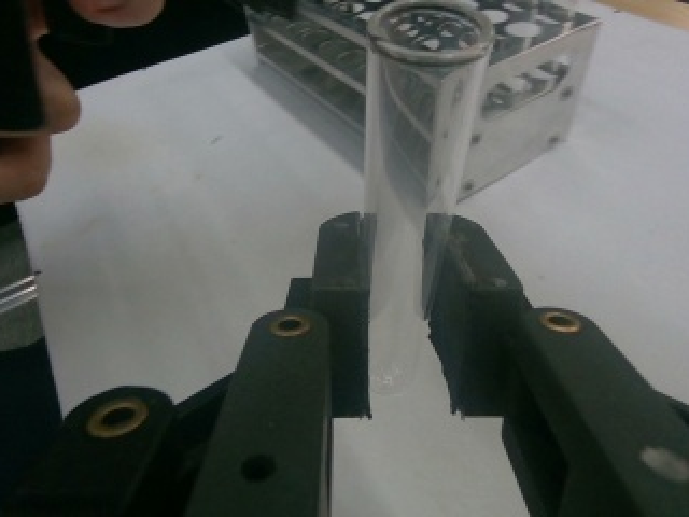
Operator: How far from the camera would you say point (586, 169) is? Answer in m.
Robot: Point (586, 169) sits about 0.268 m away.
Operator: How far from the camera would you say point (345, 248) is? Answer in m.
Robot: Point (345, 248) sits about 0.090 m away.
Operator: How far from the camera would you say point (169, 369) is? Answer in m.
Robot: Point (169, 369) sits about 0.209 m away.
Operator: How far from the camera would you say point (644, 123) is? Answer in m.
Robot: Point (644, 123) sits about 0.290 m away.
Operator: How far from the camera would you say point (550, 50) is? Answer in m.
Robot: Point (550, 50) sits about 0.228 m away.
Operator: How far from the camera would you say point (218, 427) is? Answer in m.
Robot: Point (218, 427) sits about 0.055 m away.
